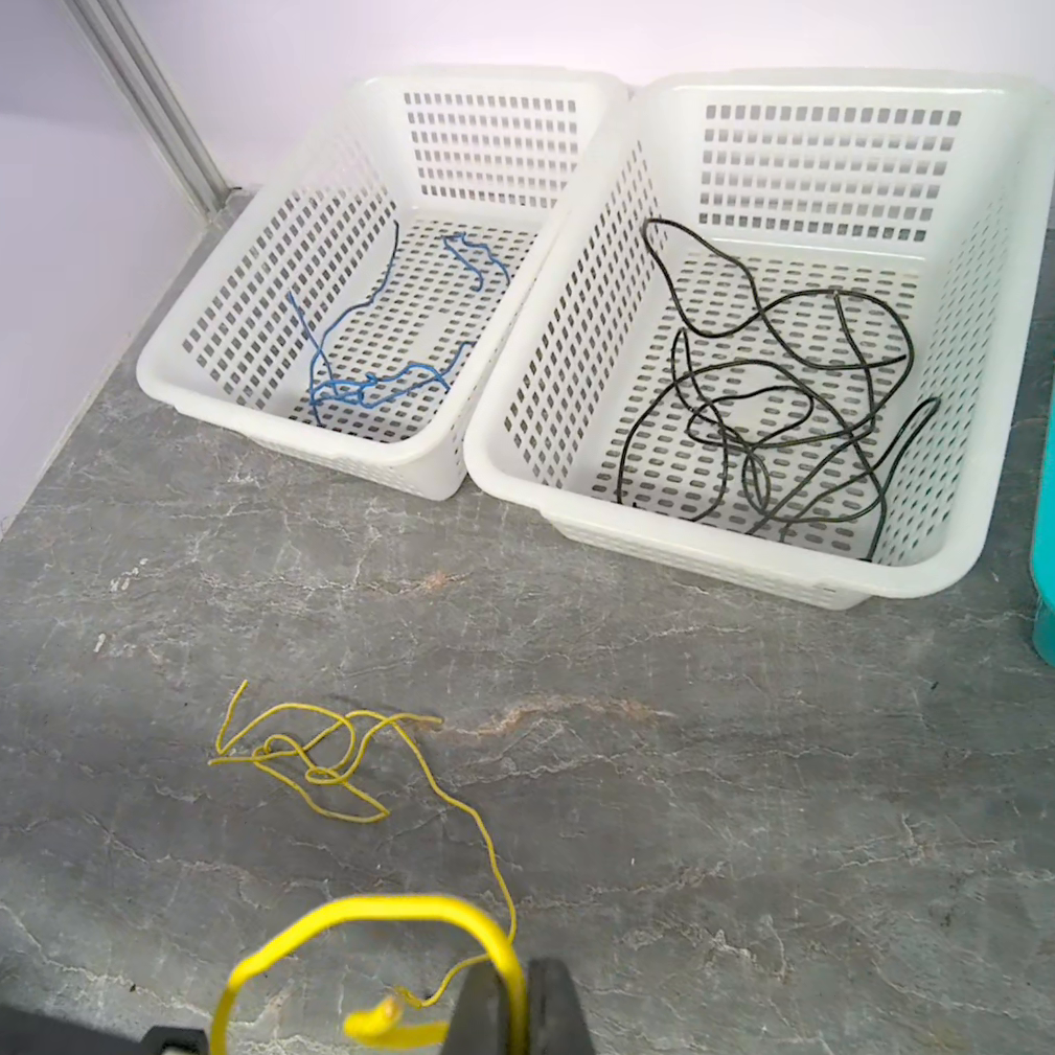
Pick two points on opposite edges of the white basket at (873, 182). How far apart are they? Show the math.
Real size ≈ 26.8 cm
Opposite edges: (547, 261), (1021, 365)
Apparent size = sqrt((1021 - 547)^2 + (365 - 261)^2) = 485 px
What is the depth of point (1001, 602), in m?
0.401
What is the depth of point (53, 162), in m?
0.662
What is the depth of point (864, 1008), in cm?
33.7
